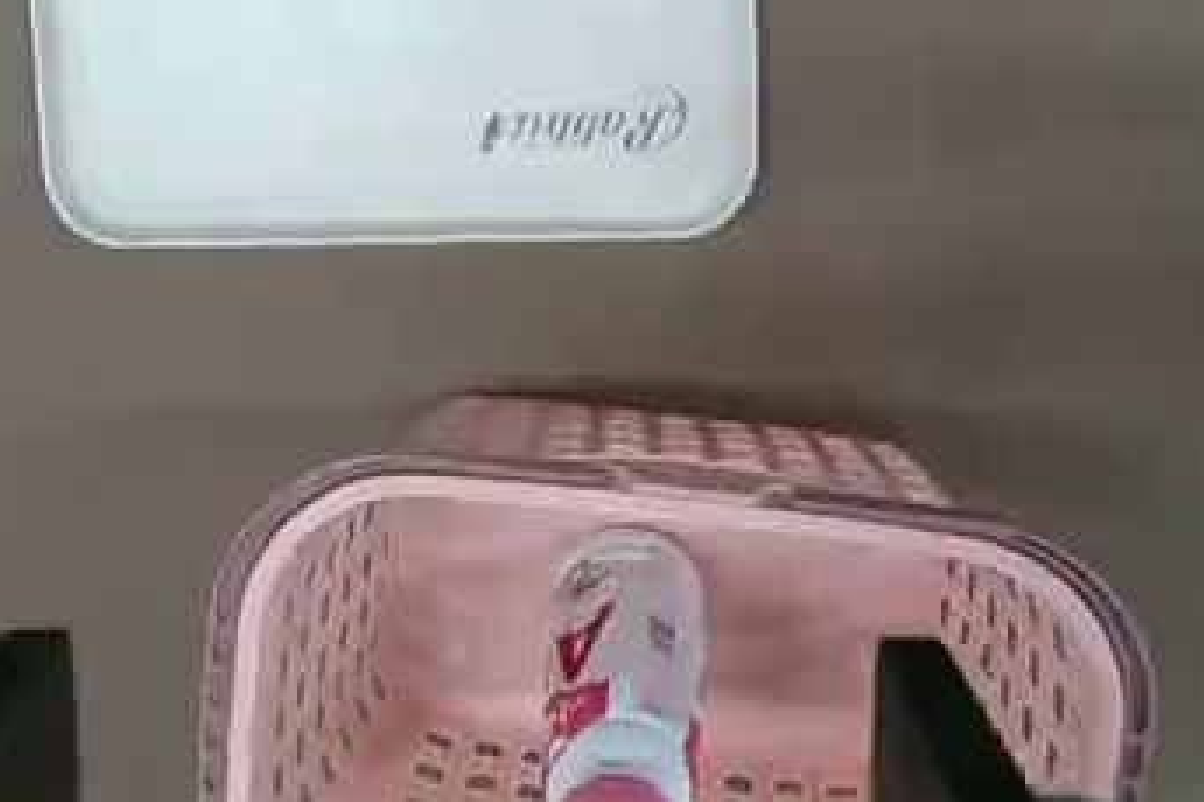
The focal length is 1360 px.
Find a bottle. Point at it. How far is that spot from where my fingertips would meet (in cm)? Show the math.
Where the fingertips would meet: pixel (484, 656), depth ~ 15.6 cm
Bottle: pixel (624, 695), depth ~ 45.0 cm
Forward = object depth - fingertip depth = 45.0 - 15.6 = 29.4 cm
Right of the fingertips ~ 3.1 cm
Down from the fingertips ~ 10.8 cm
Total distance = sqrt(forward**2 + right**2 + down**2) = sqrt(29.4**2 + 3.1**2 + 10.8**2) = 31.5 cm
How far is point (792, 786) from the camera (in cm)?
59.0
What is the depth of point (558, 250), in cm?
58.9
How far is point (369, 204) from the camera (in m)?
0.591
